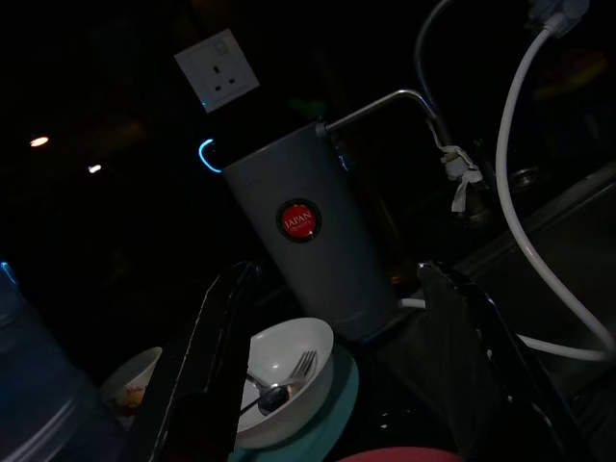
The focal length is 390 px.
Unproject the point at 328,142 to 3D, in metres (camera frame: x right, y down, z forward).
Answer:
(0.022, -0.092, 0.426)

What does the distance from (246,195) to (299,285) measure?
0.118 meters

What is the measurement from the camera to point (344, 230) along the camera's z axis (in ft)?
1.405

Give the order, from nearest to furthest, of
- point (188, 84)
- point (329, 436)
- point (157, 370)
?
point (157, 370), point (329, 436), point (188, 84)

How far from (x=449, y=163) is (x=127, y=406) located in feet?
1.722

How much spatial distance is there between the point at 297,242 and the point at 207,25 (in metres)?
0.321

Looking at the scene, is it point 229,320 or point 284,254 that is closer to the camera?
point 229,320

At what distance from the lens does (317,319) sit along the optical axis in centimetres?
45.5

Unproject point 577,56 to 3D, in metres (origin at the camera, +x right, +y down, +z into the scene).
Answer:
(0.412, -0.260, 0.587)

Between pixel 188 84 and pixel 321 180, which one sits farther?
pixel 188 84

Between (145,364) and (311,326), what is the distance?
224mm

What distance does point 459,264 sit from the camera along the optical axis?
531 millimetres

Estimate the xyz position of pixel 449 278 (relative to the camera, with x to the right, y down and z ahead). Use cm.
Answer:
(3.3, 1.2, 9.0)

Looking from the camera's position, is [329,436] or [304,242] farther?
[304,242]

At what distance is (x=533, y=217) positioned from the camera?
0.554 metres

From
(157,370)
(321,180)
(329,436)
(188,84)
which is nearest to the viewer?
(157,370)

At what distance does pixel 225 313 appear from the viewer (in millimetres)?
79

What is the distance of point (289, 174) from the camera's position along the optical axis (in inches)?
15.85

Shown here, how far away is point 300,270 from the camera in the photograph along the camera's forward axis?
0.432 m

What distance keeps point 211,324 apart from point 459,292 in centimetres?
5.3

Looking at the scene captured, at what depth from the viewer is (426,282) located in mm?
106

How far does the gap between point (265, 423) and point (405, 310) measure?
0.243 meters

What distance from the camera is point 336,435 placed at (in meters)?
0.308
